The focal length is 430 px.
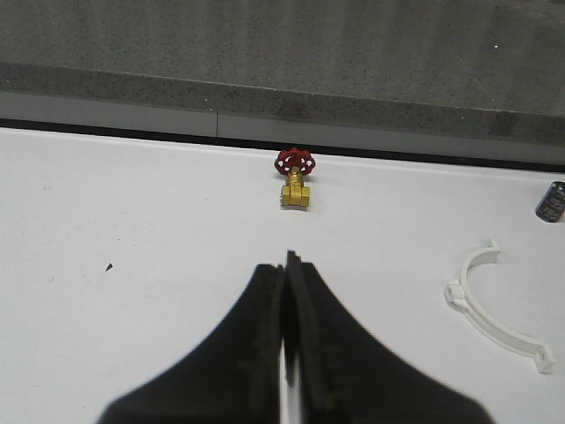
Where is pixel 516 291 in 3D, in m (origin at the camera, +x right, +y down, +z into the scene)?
(0.246, 0.104, 0.460)

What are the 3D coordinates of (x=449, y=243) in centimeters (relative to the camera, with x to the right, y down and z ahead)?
(19.4, 5.9, 50.6)

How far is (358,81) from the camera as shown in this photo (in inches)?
23.31

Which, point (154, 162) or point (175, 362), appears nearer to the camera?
point (175, 362)

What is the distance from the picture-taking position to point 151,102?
0.566 metres

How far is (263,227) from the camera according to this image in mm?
494

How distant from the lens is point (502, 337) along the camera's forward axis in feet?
1.325

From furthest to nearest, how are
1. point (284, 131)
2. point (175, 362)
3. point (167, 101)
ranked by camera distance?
point (284, 131) > point (167, 101) > point (175, 362)

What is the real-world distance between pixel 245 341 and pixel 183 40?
0.627m

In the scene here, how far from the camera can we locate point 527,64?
0.708 meters

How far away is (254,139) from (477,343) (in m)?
0.371

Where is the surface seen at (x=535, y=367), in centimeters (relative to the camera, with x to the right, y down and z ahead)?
(22.7, 15.8, 39.2)

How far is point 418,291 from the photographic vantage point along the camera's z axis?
0.446m

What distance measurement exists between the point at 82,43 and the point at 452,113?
1.651 feet

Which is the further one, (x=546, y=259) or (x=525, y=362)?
(x=546, y=259)

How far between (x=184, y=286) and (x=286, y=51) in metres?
0.389

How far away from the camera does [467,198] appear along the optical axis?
0.576 meters

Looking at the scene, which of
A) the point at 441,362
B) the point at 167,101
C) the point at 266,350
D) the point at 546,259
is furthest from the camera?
the point at 167,101

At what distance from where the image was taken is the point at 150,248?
1.482ft

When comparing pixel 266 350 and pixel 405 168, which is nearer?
pixel 266 350

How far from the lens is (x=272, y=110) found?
57.1cm

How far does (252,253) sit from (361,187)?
18.7 centimetres

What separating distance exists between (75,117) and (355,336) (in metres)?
0.601
